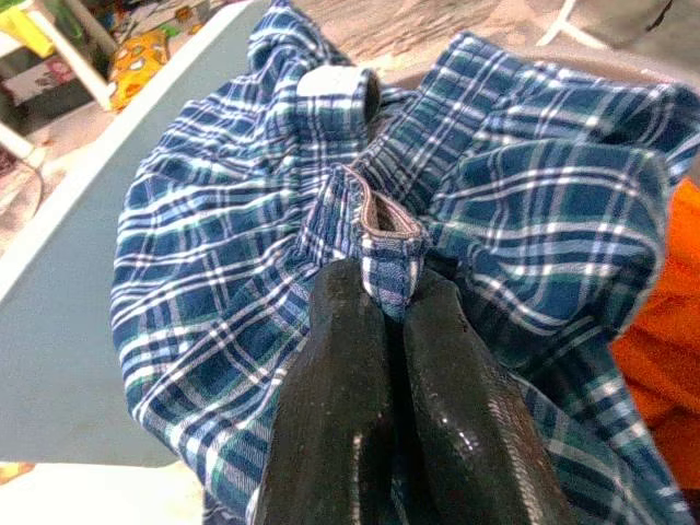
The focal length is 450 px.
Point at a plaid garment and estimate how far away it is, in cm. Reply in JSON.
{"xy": [526, 174], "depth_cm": 12.2}
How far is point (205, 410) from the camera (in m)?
0.112
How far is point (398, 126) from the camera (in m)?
0.152
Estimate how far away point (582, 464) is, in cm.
9.7
